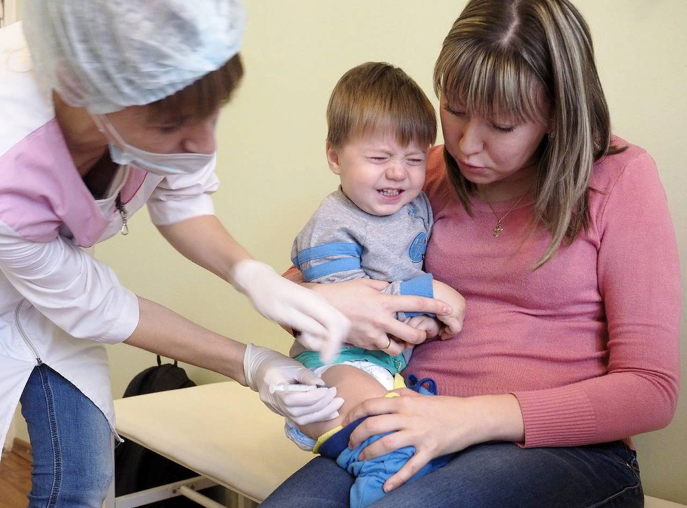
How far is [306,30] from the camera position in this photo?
2088 millimetres

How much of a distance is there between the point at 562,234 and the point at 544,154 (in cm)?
15

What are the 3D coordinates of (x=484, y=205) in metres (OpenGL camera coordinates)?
(0.27, 0.09, -1.32)

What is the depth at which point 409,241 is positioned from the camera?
1.32m

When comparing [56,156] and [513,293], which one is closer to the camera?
[56,156]

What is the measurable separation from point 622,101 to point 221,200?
1376mm

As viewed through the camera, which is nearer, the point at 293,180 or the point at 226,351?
the point at 226,351

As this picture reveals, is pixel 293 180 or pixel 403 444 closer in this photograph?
pixel 403 444

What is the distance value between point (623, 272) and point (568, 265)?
88mm

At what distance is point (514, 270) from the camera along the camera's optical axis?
1.22m

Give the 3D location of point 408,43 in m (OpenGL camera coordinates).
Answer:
(0.17, 0.54, -1.81)

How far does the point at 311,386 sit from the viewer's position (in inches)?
44.2

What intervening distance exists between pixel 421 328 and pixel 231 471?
53cm

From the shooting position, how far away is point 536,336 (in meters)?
1.20

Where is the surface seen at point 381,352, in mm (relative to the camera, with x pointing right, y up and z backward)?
(69, -178, -1269)

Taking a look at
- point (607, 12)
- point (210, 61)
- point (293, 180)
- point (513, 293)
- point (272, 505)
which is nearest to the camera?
point (210, 61)

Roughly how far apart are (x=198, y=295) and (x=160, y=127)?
162cm

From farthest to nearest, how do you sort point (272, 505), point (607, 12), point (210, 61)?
point (607, 12), point (272, 505), point (210, 61)

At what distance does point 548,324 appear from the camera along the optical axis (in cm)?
120

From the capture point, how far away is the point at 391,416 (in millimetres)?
1050

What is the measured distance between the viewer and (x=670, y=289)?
3.61 feet

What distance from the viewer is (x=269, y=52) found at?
221 cm

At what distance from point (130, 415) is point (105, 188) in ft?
2.74
